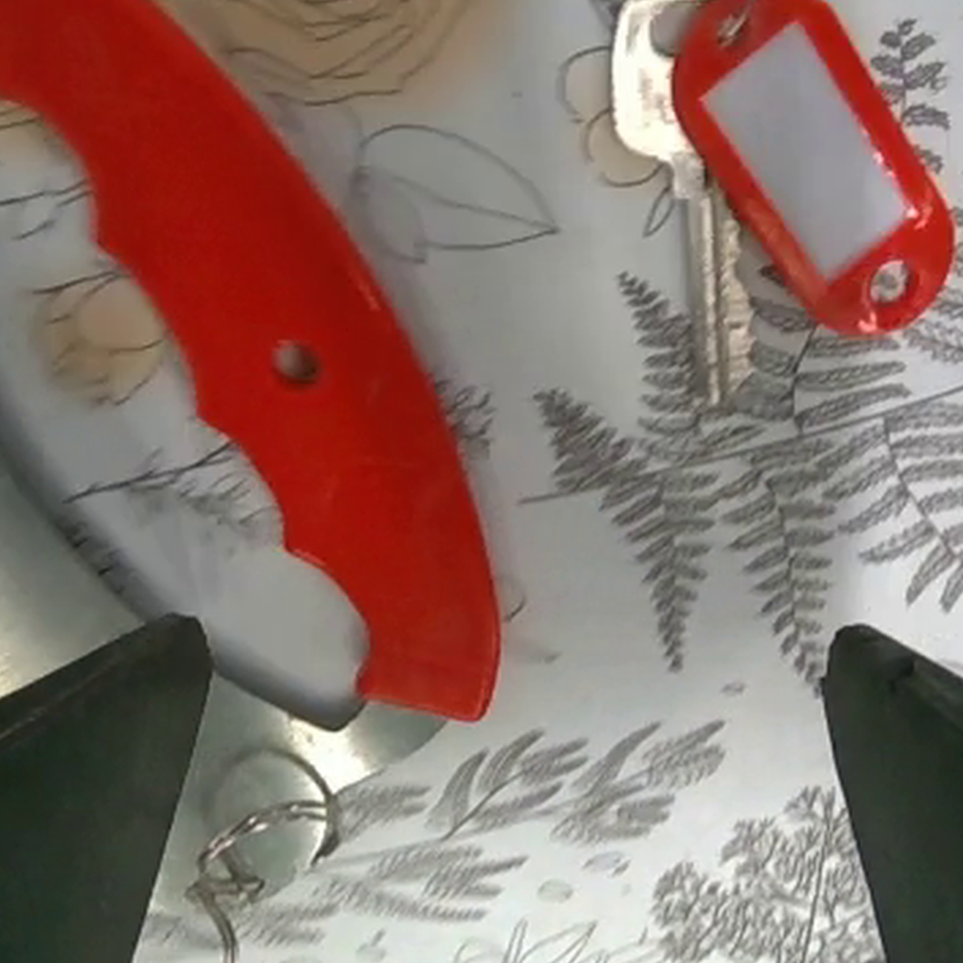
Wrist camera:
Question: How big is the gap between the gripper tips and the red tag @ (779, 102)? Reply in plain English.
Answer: From the end effector fingertips to the red tag @ (779, 102) it is 8.0 centimeters.

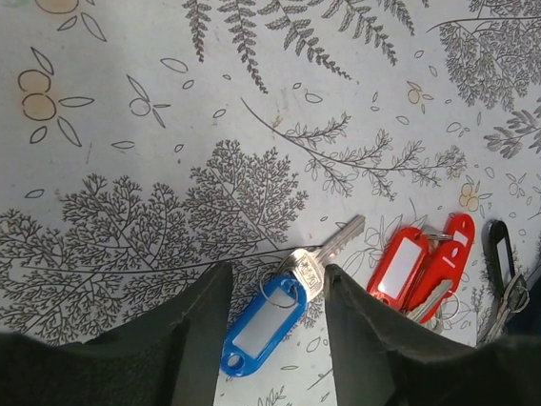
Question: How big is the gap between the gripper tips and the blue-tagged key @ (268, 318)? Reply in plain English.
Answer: From the end effector fingertips to the blue-tagged key @ (268, 318) it is 2.4 centimeters.

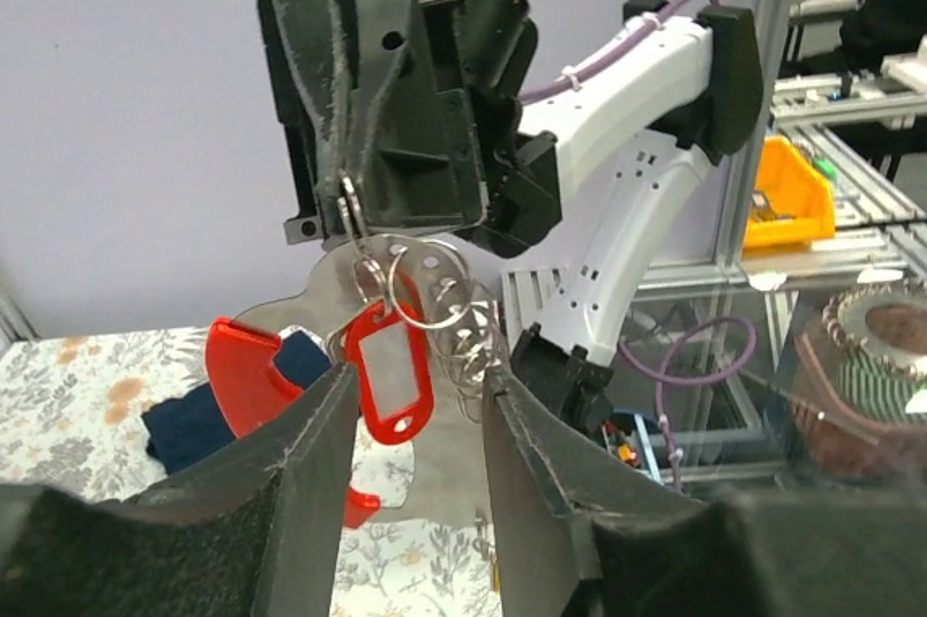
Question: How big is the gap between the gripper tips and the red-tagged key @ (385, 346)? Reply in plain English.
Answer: From the end effector fingertips to the red-tagged key @ (385, 346) it is 2.0 centimeters.

